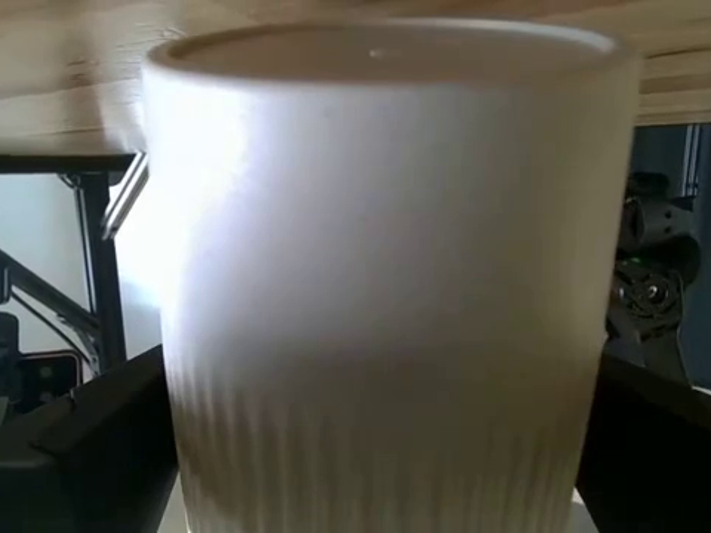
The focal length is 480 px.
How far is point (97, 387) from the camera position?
0.240ft

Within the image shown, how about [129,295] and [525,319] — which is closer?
[525,319]

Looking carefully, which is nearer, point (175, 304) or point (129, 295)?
point (175, 304)

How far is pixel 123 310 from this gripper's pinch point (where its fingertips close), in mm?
656

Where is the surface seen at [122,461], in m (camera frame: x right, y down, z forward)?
(-0.035, 0.029, 0.069)

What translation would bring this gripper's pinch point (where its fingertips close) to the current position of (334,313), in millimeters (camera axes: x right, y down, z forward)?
(-7, -13, -50)

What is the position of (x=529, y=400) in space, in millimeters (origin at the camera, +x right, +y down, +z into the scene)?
(24, 19, 68)

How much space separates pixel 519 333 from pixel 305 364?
28 mm

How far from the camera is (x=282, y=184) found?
0.180 ft

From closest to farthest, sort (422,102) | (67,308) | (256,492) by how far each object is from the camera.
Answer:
(422,102)
(256,492)
(67,308)

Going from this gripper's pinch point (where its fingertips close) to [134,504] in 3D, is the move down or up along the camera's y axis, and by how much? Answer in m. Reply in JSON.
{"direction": "down", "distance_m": 0.019}

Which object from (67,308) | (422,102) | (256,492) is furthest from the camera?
(67,308)

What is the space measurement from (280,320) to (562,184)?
38 millimetres

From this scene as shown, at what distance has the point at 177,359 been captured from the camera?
7.1cm

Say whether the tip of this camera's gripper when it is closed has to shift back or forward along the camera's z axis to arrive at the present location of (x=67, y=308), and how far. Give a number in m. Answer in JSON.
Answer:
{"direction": "forward", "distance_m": 0.488}

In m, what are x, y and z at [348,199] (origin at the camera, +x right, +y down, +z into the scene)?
(-0.001, -0.008, 0.054)

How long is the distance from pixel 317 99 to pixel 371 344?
3.0 centimetres

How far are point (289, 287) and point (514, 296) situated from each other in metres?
0.029

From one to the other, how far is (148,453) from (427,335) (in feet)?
0.170

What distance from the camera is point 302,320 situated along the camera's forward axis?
0.061 m

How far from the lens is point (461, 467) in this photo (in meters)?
0.069

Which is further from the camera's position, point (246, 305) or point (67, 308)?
point (67, 308)

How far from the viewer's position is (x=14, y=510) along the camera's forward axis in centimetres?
4.8

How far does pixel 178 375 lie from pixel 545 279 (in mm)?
54

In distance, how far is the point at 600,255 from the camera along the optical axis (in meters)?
0.068

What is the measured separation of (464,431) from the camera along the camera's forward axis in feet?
0.220

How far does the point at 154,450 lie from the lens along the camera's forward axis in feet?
0.261
